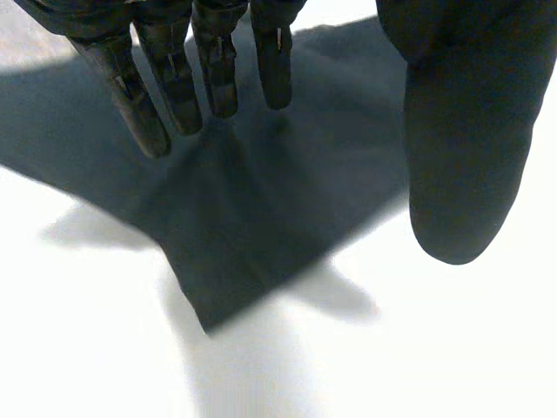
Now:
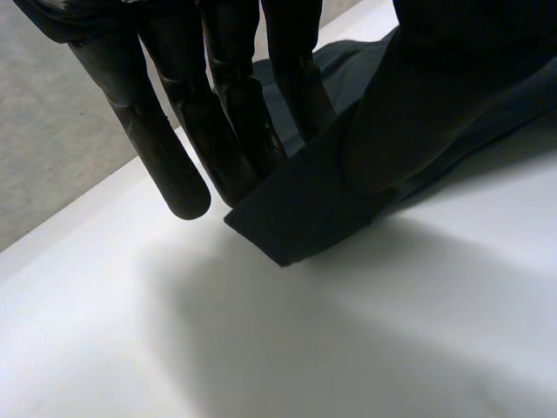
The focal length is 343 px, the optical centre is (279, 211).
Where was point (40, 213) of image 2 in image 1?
out of view
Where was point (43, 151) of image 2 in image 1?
out of view
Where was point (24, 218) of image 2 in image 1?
out of view
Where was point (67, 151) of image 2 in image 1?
out of view
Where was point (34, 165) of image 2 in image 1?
out of view
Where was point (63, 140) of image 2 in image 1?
out of view
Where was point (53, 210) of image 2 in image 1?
out of view
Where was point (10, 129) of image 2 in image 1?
out of view
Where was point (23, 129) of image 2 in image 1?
out of view
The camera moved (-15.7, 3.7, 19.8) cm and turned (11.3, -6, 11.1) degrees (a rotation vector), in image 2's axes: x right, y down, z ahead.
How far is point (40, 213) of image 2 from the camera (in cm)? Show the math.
Match in image 1: out of view, so can't triangulate
Estimated depth: about 45.1 cm
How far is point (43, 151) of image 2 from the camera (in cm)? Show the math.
Match in image 1: out of view, so can't triangulate
Estimated depth: about 44.4 cm
